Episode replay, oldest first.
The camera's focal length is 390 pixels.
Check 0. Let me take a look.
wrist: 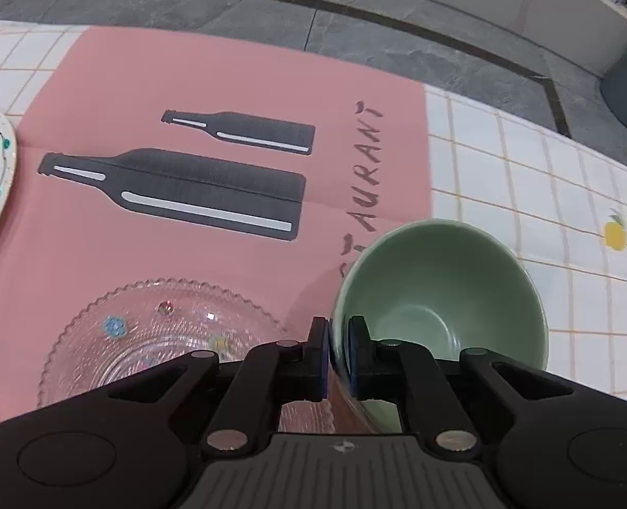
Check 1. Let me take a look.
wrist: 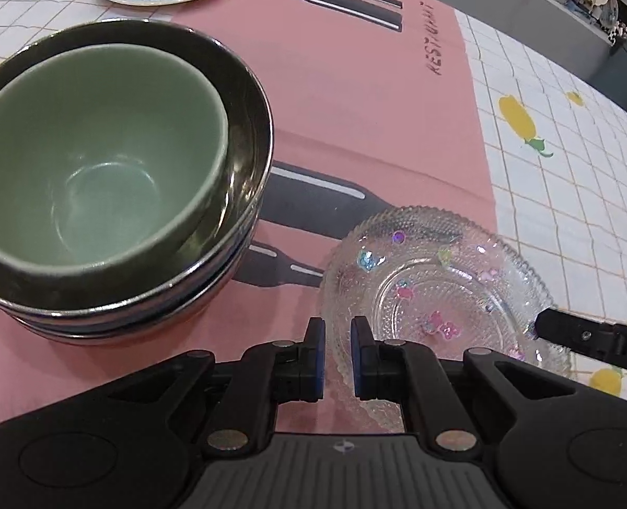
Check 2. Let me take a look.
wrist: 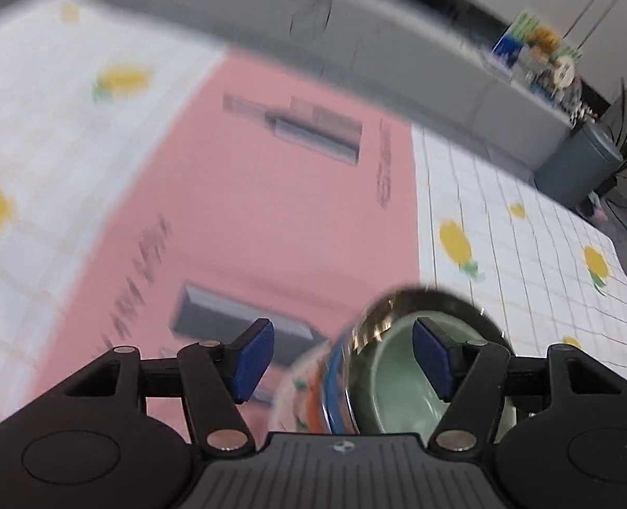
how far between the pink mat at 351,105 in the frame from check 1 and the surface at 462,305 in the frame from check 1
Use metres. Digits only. 0.175
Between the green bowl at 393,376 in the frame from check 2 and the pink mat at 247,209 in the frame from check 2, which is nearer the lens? green bowl
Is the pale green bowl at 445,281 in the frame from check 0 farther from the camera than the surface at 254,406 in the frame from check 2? No
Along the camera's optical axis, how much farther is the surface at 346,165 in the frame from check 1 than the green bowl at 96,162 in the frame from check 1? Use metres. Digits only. 0.108
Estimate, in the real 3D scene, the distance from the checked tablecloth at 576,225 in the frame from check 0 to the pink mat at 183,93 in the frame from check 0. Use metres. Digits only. 0.324
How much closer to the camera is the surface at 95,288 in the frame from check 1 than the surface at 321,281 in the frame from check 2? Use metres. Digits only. 0.251
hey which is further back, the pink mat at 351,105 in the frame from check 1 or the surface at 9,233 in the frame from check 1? pink mat at 351,105 in the frame from check 1
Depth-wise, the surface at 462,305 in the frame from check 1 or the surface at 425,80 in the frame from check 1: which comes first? surface at 462,305 in the frame from check 1
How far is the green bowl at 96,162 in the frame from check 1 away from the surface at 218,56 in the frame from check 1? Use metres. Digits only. 0.069
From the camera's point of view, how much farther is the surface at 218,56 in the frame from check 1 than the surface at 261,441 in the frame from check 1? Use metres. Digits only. 0.075
